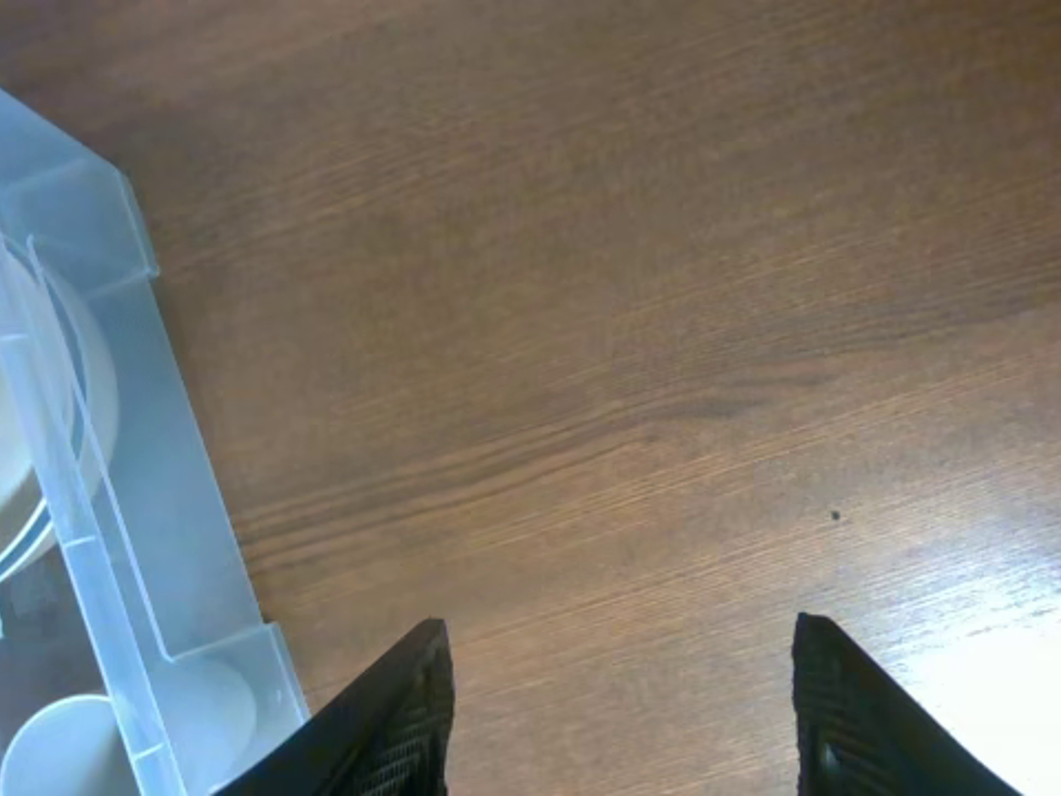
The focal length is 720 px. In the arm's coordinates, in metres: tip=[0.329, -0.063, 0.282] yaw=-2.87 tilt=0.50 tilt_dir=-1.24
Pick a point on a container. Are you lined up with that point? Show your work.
Container: pixel (113, 618)
Where the gripper would land: (626, 498)
Offset right in the picture ≈ -0.187 m
Offset up in the picture ≈ -0.036 m
Picture right, in the arm's axes = (cos(yaw), sin(yaw)) = (cos(-2.87), sin(-2.87)) = (-0.963, -0.268)
Picture up, in the arm's axes = (-sin(yaw), cos(yaw)) = (0.268, -0.963)
Move = offset right · picture right + offset up · picture up = -0.187 · (-0.963, -0.268) + (-0.036) · (0.268, -0.963) = (0.170, 0.085) m
Target = tip + move = (0.329, -0.063) + (0.170, 0.085) = (0.499, 0.022) m
Distance to move = √(0.170² + 0.085²) = 0.190 m
Lined up (within 0.02 m)? 0.190 ≥ 0.02, so no
